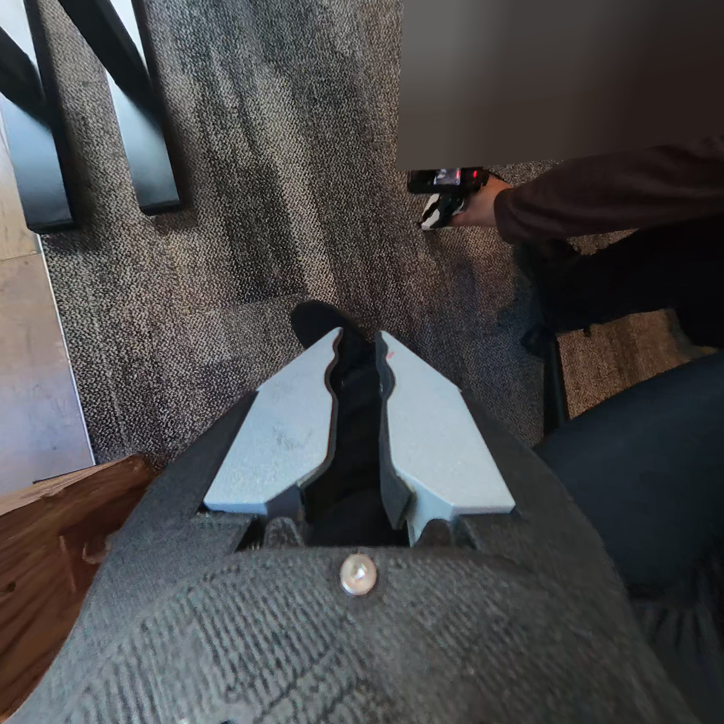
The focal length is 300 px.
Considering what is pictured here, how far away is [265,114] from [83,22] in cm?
28.7

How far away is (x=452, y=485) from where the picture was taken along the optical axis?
0.222 feet

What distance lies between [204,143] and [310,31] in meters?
0.349

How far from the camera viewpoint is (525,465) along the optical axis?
72 millimetres

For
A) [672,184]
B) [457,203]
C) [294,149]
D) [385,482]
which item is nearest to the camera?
[385,482]

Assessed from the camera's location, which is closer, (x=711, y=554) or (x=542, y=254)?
(x=711, y=554)

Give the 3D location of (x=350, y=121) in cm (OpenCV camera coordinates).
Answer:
(-2.5, -53.3, 67.2)

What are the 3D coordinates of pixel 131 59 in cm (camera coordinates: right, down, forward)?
(-41.6, -54.7, 54.9)

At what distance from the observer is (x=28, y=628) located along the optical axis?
12.89 inches

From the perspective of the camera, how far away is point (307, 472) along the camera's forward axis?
2.77 inches

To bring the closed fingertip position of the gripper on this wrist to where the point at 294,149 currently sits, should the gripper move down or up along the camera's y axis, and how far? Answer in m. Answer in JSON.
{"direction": "up", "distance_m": 0.442}

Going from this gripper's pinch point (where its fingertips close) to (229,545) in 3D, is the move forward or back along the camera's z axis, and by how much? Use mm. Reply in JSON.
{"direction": "back", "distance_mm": 95}

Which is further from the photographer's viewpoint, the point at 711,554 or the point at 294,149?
the point at 294,149

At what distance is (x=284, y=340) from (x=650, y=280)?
661mm

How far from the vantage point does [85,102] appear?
596 mm

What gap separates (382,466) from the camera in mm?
78

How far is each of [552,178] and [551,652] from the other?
529 mm

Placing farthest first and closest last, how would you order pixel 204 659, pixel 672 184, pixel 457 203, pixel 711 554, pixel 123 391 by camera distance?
pixel 123 391 > pixel 457 203 > pixel 672 184 > pixel 711 554 > pixel 204 659

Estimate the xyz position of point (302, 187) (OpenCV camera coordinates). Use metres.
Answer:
(-0.127, -0.374, 0.652)

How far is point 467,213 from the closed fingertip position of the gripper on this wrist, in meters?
0.519

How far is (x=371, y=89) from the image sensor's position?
2.234ft

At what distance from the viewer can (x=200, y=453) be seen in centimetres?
7.5

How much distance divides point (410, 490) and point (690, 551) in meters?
0.275

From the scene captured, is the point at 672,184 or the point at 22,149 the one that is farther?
the point at 22,149

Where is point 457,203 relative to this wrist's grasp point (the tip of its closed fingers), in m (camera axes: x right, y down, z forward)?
(0.169, -0.264, 0.382)

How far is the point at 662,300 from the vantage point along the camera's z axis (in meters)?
0.510

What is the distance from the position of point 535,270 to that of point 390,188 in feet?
1.264
